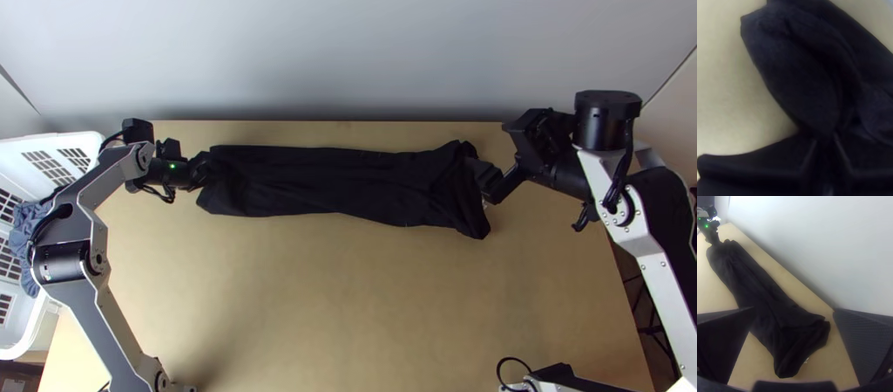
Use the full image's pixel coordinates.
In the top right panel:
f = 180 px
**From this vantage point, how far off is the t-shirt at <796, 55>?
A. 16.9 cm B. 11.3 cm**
B

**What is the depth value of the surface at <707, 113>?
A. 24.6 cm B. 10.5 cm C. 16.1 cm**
B

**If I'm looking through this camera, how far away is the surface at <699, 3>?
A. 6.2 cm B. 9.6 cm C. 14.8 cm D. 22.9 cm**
B

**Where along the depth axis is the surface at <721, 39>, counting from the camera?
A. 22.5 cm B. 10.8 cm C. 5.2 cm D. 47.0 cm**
B

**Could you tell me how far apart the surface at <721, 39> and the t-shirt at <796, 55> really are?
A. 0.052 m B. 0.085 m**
A

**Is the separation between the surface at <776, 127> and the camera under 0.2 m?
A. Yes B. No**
A

